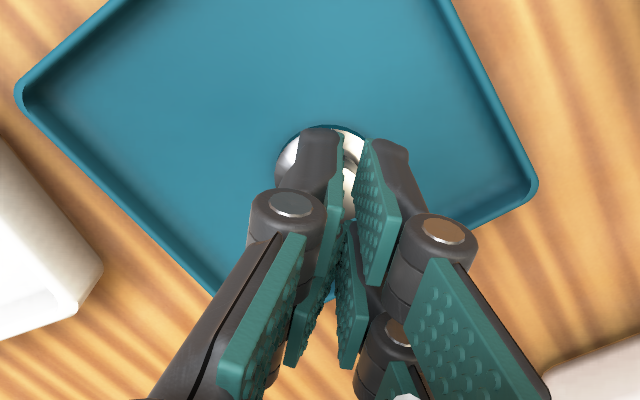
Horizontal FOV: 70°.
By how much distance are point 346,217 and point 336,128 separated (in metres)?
0.038

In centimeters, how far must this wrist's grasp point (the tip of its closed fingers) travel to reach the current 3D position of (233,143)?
8.6

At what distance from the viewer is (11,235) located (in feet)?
0.625

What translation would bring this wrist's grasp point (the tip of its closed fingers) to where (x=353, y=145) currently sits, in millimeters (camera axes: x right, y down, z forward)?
(9, -33, 58)

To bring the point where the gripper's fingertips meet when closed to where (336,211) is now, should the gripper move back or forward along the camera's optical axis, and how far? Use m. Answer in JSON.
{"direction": "back", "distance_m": 0.037}

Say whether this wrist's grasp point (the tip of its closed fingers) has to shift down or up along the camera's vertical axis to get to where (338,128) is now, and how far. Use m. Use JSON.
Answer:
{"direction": "up", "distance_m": 0.040}

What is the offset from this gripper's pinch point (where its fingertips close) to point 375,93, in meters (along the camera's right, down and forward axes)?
(0.017, -0.054, 0.053)

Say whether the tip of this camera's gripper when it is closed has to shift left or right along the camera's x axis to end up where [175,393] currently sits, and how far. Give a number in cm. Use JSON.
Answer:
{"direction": "left", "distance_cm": 2.4}

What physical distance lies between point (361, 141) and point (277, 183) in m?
0.042

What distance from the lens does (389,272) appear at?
10.3 centimetres

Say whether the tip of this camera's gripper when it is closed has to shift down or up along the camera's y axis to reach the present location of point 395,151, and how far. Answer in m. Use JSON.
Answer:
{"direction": "up", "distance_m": 0.024}

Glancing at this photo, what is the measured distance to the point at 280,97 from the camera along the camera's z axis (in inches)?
7.47

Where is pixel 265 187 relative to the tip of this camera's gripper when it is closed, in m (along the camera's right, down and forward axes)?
(-0.031, -0.016, 0.076)

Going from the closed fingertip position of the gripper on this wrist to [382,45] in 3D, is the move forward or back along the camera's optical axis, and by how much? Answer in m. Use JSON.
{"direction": "forward", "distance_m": 0.043}

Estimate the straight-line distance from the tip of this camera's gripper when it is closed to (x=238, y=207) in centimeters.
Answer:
9.3

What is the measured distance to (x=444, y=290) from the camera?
8.3cm

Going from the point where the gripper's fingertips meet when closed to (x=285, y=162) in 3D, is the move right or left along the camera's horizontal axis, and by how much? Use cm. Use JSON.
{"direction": "left", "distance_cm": 2.1}

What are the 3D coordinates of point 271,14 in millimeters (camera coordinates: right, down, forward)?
(-19, -71, 174)

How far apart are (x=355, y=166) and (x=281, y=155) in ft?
0.107

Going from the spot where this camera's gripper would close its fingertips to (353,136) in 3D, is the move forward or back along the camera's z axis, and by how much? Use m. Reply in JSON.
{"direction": "forward", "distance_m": 0.057}
